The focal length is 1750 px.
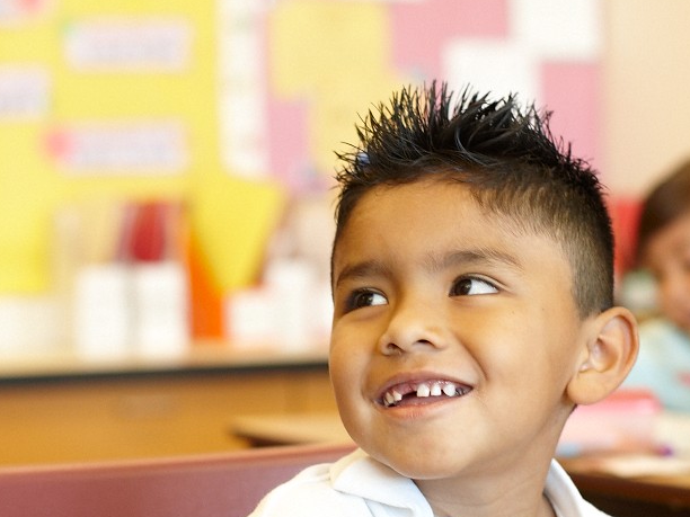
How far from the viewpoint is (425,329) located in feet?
3.85

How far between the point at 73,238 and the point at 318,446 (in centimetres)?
245

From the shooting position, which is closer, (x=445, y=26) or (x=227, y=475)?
(x=227, y=475)

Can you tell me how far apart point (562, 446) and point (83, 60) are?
207cm

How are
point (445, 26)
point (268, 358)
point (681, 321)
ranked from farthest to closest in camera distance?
point (445, 26) > point (268, 358) > point (681, 321)

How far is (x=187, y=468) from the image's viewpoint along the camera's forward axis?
4.46 ft

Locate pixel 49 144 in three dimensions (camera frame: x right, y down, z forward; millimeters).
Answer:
(-649, -250, 3839)

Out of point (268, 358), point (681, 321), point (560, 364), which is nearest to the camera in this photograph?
point (560, 364)

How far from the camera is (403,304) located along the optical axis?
1.19m

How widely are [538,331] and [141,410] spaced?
7.43 feet

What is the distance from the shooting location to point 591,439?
2.13 m

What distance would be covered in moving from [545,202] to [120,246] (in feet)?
8.64

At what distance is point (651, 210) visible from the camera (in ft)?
9.37

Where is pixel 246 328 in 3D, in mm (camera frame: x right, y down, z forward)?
(-214, 152, 3794)

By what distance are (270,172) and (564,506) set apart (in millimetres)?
2860

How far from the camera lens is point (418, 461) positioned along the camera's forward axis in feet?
3.79

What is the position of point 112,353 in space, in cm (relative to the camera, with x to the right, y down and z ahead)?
(-49, 20, 365)

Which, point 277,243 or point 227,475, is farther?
point 277,243

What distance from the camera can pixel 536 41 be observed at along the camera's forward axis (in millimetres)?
4329

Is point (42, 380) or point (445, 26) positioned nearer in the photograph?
point (42, 380)

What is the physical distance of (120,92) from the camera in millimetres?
3909

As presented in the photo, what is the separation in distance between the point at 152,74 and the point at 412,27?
2.17ft

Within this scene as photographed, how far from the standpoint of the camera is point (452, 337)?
118 cm
